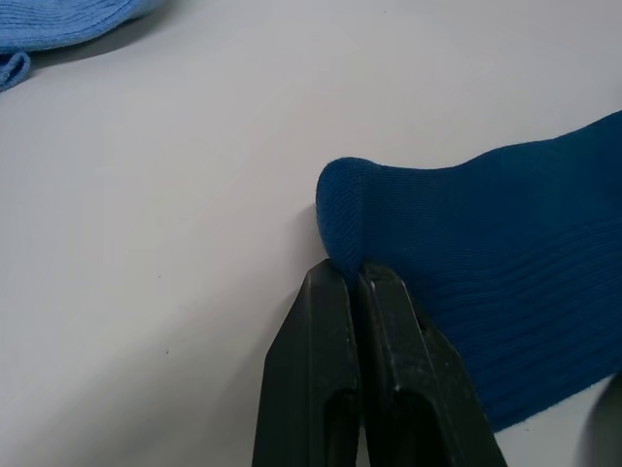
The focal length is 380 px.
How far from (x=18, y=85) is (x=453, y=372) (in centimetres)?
19.0

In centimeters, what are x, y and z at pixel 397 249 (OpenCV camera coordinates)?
(2.4, 0.5, 10.2)

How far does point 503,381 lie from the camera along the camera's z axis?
0.284ft

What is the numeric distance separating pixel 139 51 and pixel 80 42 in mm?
24

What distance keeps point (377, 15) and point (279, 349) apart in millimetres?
221

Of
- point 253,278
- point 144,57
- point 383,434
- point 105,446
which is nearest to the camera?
point 383,434

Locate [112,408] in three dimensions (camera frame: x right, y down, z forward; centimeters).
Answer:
(-4.5, 4.0, 8.8)

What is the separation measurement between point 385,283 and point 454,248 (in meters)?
0.04

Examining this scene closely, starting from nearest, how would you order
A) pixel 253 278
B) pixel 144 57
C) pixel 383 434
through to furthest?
pixel 383 434
pixel 253 278
pixel 144 57

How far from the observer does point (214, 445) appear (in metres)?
0.09

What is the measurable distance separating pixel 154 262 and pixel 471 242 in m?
0.09

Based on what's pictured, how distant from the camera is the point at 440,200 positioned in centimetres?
11.8

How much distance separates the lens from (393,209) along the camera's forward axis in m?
0.11

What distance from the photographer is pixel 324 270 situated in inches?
3.25

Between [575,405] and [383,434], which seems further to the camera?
[575,405]

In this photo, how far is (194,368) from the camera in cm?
9.4

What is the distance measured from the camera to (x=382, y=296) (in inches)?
2.82

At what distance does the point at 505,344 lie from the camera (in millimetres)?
91

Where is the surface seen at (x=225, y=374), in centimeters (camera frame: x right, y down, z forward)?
(-2.0, 3.5, 9.4)

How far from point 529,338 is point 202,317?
0.271 ft

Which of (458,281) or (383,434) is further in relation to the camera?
(458,281)

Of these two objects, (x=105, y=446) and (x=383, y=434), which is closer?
(x=383, y=434)

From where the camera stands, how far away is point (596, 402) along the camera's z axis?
0.09 metres
